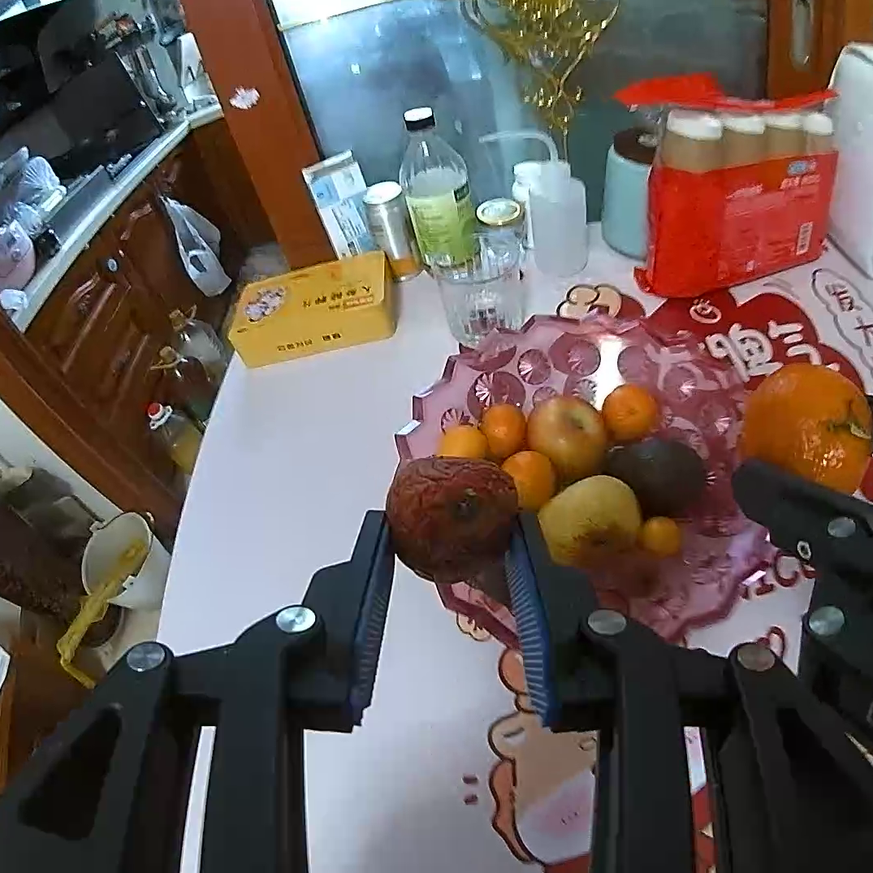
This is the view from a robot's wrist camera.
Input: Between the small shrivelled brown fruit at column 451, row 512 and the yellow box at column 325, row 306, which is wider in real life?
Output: the yellow box
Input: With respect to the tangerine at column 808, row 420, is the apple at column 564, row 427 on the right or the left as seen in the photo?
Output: left
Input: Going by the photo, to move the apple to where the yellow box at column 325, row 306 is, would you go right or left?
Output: left
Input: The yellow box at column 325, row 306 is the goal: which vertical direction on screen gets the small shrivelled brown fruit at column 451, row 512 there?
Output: up
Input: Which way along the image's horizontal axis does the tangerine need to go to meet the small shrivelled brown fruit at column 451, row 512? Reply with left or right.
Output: left
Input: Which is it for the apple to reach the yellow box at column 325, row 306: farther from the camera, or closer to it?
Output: farther
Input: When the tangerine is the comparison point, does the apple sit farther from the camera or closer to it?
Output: farther
